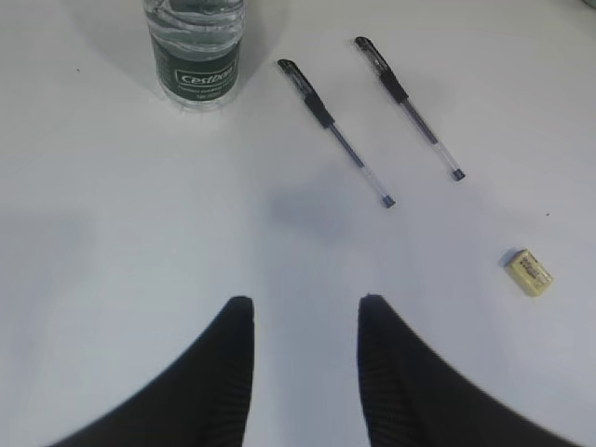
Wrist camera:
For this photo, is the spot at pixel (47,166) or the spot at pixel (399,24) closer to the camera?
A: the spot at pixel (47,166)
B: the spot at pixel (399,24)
A: the spot at pixel (47,166)
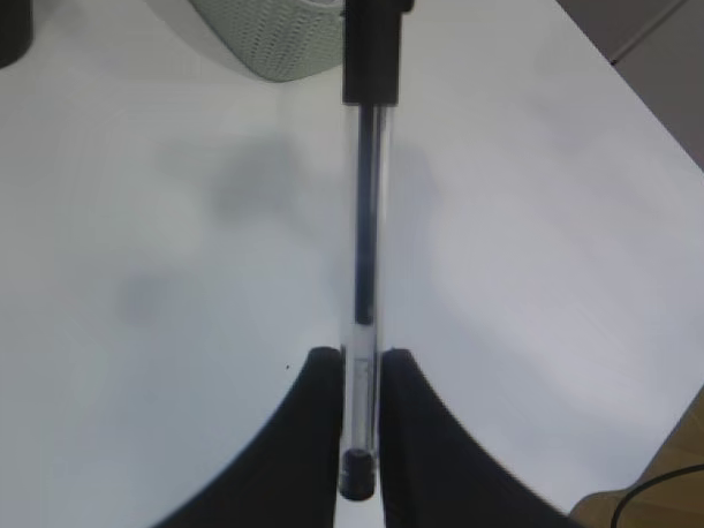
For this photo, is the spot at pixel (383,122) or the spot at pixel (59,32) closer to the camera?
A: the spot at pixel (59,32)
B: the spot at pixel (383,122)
B: the spot at pixel (383,122)
